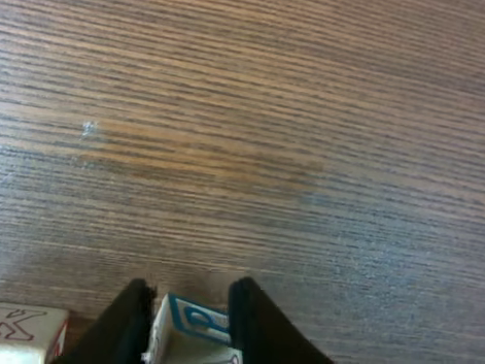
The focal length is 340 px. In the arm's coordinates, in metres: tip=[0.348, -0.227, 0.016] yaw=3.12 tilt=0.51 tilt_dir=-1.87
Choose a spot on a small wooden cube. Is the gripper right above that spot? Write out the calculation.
Small wooden cube: pixel (197, 325)
Where the gripper would land: (181, 273)
Offset right in the image ≈ 0.002 m
Offset up in the image ≈ -0.010 m
Image right, in the arm's axes = (cos(yaw), sin(yaw)) = (cos(3.12), sin(3.12)) = (-1.000, 0.022)
Image up, in the arm's axes = (-sin(yaw), cos(yaw)) = (-0.022, -1.000)
Move = offset right * image right + offset up * image up = 0.002 * (-1.000, 0.022) + (-0.010) * (-0.022, -1.000) = (-0.002, 0.010) m
New position = tip + move = (0.348, -0.227) + (-0.002, 0.010) = (0.346, -0.217) m
Distance to move = sqrt((-0.002)^2 + 0.010^2) = 0.010 m
Lined up (within 0.02 m)? 0.010 < 0.02, so yes
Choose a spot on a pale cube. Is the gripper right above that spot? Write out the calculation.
Pale cube: pixel (0, 328)
Where the gripper would land: (181, 273)
Offset right in the image ≈ -0.054 m
Offset up in the image ≈ -0.009 m
Image right, in the arm's axes = (cos(yaw), sin(yaw)) = (cos(3.12), sin(3.12)) = (-1.000, 0.022)
Image up, in the arm's axes = (-sin(yaw), cos(yaw)) = (-0.022, -1.000)
Move = offset right * image right + offset up * image up = -0.054 * (-1.000, 0.022) + (-0.009) * (-0.022, -1.000) = (0.054, 0.008) m
New position = tip + move = (0.348, -0.227) + (0.054, 0.008) = (0.402, -0.219) m
Distance to move = sqrt(0.054^2 + 0.008^2) = 0.055 m
Lined up (within 0.02 m)? 0.055 >= 0.02, so no
